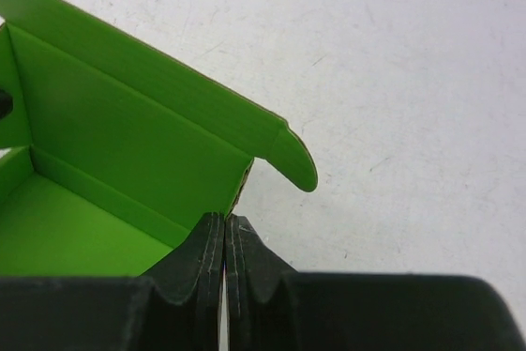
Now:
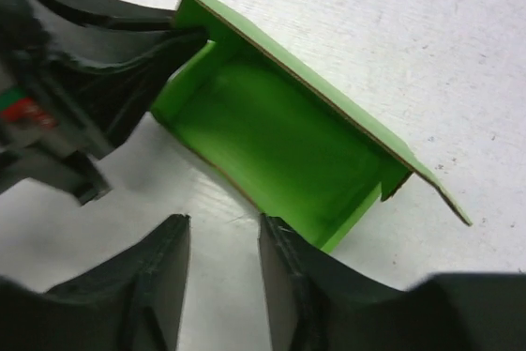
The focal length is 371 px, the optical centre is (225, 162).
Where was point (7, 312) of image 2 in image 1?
on the gripper
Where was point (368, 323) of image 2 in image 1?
on the gripper
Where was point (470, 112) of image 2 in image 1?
[323, 231]
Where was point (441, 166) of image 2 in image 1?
hidden
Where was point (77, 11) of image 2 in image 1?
moved
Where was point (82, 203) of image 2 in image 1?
out of view
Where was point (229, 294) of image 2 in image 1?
out of view
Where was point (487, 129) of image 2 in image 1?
[339, 248]
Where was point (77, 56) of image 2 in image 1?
moved
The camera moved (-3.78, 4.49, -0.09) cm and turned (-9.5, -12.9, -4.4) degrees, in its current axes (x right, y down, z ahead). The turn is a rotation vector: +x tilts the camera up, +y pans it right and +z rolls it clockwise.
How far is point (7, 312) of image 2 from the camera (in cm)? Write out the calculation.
Match in image 1: it moves with the camera, so can't triangulate
Depth ≈ 3.4 cm
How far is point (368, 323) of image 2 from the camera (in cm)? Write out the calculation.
Match in image 1: it moves with the camera, so can't triangulate
Depth ≈ 4.7 cm
